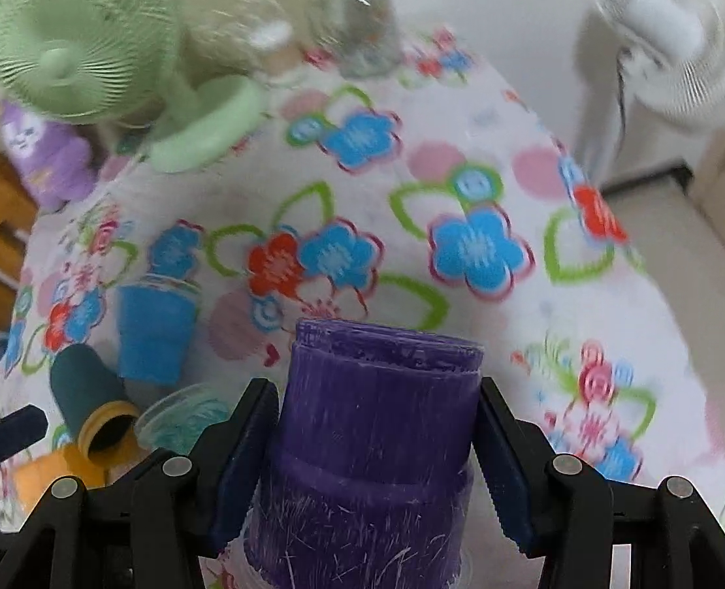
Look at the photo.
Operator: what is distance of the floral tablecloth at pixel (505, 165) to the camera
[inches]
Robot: about 13.0 in
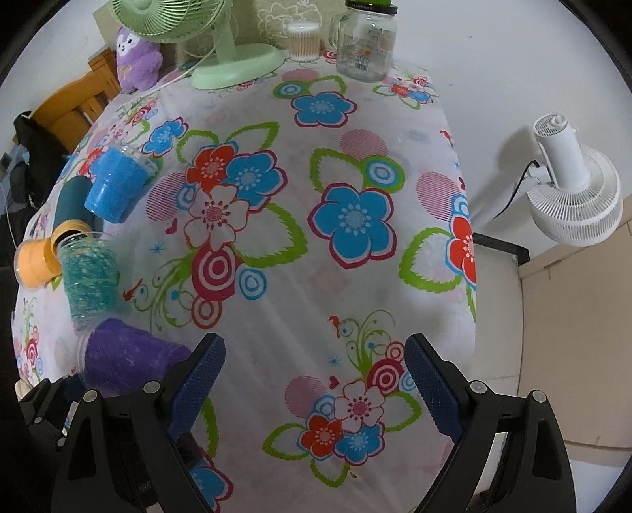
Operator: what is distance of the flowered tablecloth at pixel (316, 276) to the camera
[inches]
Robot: about 7.8 in
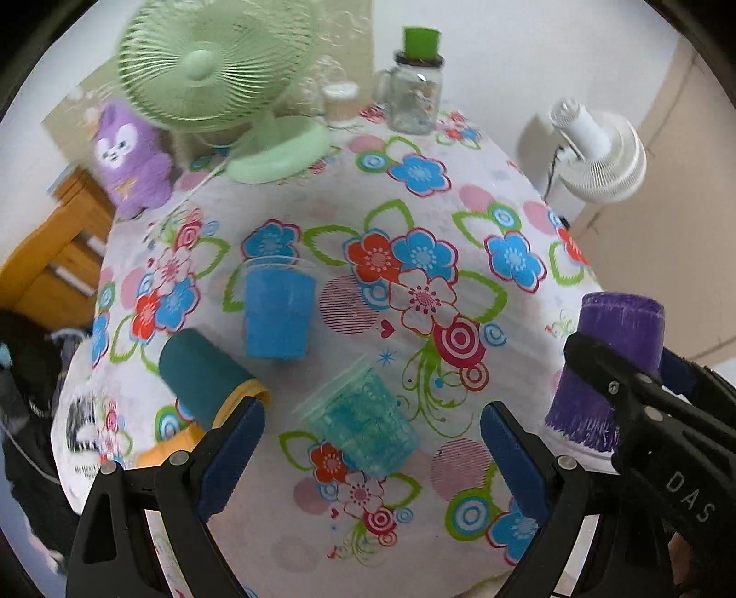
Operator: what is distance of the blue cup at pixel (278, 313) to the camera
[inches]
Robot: about 8.5 in
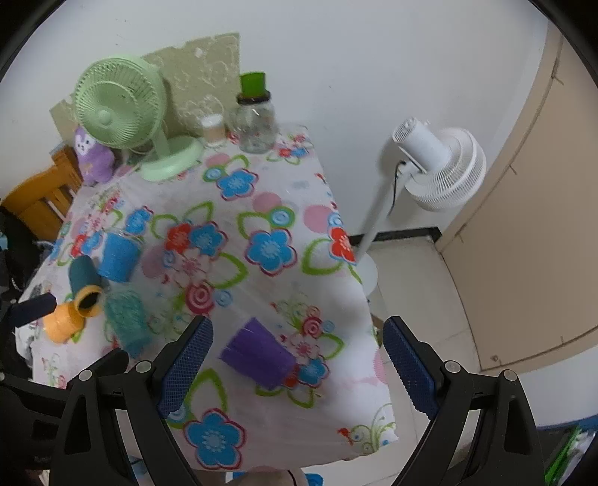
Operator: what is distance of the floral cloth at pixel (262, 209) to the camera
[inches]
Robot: about 15.7 in
